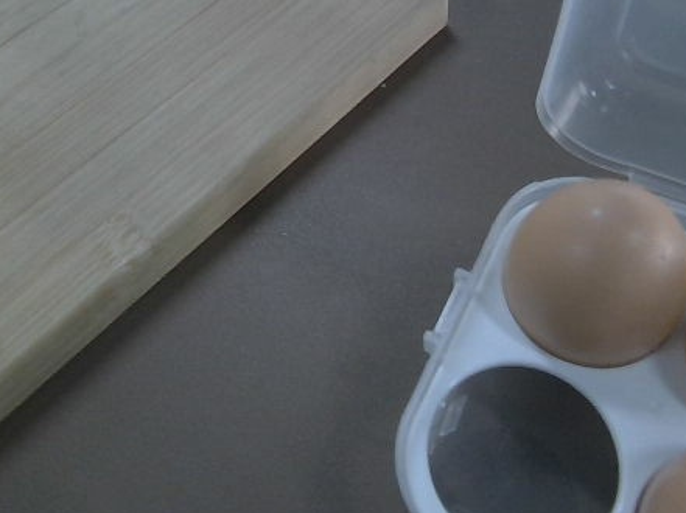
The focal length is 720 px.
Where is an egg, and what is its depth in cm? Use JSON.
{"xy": [598, 272], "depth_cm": 16.3}
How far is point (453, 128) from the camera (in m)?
0.251
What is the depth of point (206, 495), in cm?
19.3
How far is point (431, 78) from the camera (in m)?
0.263
